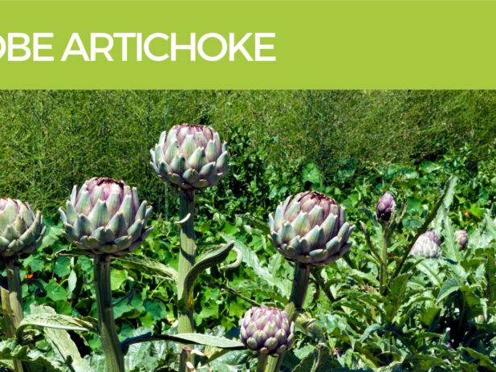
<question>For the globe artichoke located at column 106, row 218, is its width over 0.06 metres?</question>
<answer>yep</answer>
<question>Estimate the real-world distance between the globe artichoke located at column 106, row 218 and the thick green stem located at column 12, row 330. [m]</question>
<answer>approx. 0.28 metres</answer>
